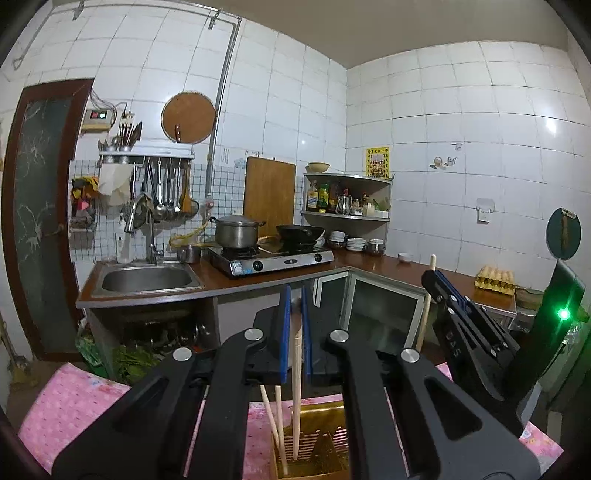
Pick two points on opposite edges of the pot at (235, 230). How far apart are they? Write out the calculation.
Physical size ≈ 17.7 cm
Edges: (235, 248), (238, 215)
Size in the image = √((238 − 235)² + (248 − 215)²) = 33 px
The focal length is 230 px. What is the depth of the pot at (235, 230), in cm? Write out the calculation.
Depth = focal length × physical size / size in the image = 230 × 17.7 / 33 = 123.4 cm
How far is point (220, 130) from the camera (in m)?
1.37
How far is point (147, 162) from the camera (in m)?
1.05
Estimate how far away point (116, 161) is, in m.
0.92
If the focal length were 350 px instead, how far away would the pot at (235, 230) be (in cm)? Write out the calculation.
Depth = focal length × physical size / size in the image = 350 × 17.7 / 33 = 187.7 cm
